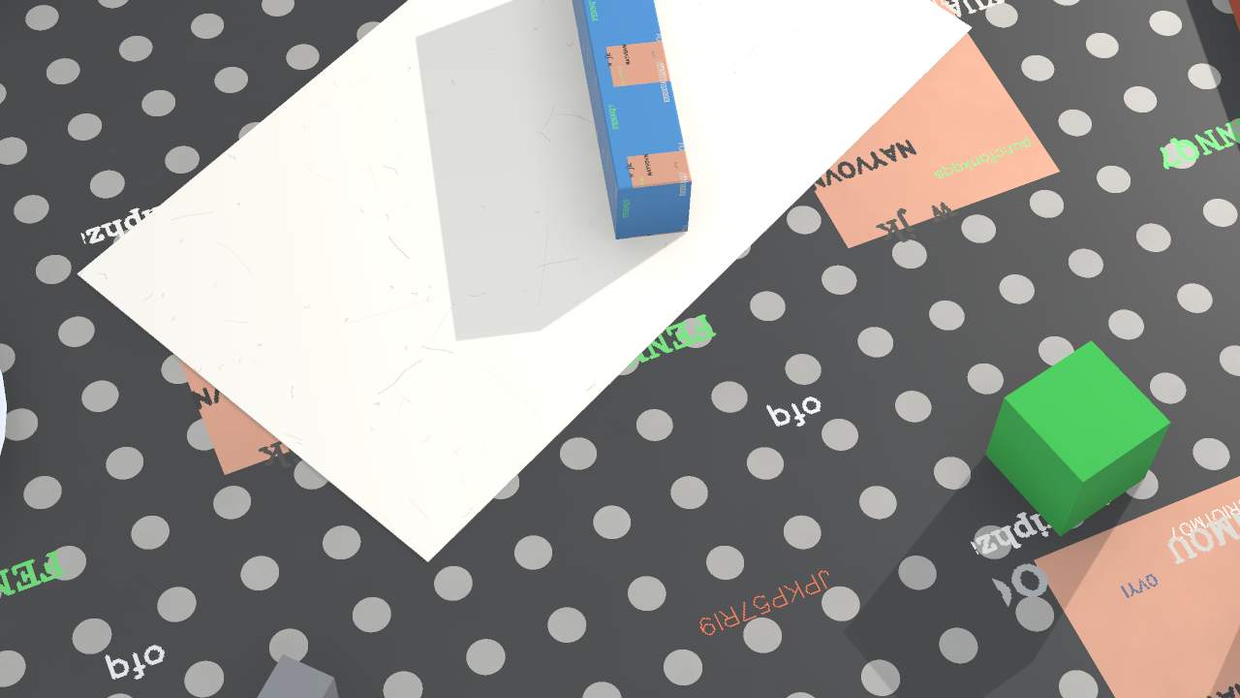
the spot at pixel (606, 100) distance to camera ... 114.3cm
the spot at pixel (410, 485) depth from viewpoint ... 107.5cm
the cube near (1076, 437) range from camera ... 103.3cm
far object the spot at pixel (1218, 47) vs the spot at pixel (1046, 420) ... the spot at pixel (1218, 47)
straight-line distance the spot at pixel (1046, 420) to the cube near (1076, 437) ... 1.6cm
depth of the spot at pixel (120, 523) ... 106.1cm
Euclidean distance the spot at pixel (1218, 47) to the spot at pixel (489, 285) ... 43.3cm
